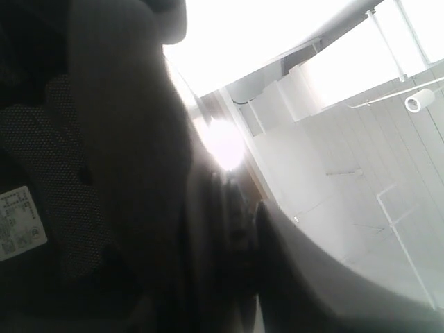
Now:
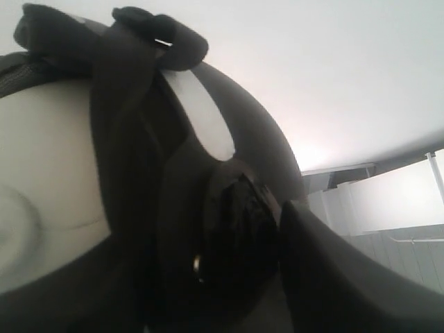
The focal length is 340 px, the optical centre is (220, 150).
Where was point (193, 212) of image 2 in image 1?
moved
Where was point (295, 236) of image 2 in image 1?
on the gripper
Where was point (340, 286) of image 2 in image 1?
on the gripper
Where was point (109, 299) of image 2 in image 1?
on the gripper
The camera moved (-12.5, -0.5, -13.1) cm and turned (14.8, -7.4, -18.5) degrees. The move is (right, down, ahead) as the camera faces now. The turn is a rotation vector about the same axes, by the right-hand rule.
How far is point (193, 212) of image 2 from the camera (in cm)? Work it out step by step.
Match in image 1: it moved, so can't triangulate
Depth: about 10.0 cm
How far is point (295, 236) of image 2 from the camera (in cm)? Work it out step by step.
Match in image 1: it moves with the camera, so can't triangulate
Depth: about 9.1 cm
